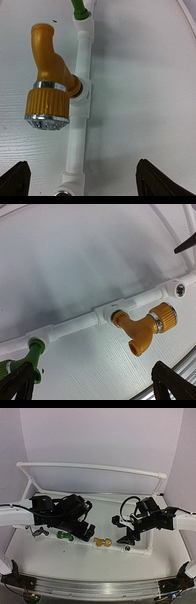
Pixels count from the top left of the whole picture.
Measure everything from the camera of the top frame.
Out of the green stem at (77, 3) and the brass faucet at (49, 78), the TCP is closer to the brass faucet.
